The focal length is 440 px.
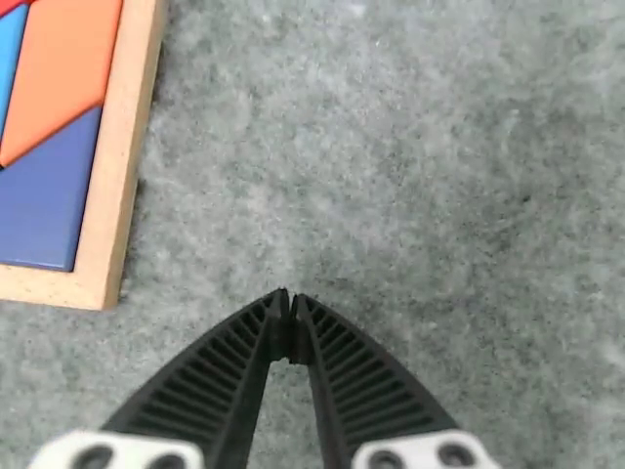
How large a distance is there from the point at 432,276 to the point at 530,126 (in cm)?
6.0

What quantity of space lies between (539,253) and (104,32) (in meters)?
0.152

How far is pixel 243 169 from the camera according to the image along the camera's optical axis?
14.0cm

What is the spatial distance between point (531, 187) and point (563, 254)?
24mm

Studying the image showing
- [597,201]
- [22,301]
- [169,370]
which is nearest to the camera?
[169,370]

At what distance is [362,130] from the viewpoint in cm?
14.5

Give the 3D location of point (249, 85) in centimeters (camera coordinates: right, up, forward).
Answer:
(-2.3, 4.8, 14.3)

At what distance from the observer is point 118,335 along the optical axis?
13.4 centimetres

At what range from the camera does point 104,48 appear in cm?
13.2

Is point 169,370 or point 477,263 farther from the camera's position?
point 477,263

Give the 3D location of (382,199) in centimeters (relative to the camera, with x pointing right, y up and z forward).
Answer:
(2.0, 1.1, 14.2)

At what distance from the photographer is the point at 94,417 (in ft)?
0.430

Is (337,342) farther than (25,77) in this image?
No

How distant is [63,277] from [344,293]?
3.21 inches

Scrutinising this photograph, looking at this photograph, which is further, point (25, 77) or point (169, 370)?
point (25, 77)

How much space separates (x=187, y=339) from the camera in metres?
0.135

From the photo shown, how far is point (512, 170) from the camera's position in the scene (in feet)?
0.476

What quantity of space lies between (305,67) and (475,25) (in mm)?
60

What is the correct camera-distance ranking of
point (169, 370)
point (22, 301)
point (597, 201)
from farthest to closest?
point (597, 201) > point (22, 301) > point (169, 370)

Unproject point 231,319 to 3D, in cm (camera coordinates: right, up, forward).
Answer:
(-2.2, -2.1, 11.0)

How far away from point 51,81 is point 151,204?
45 millimetres

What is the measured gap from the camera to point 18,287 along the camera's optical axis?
0.124m

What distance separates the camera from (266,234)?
139 mm
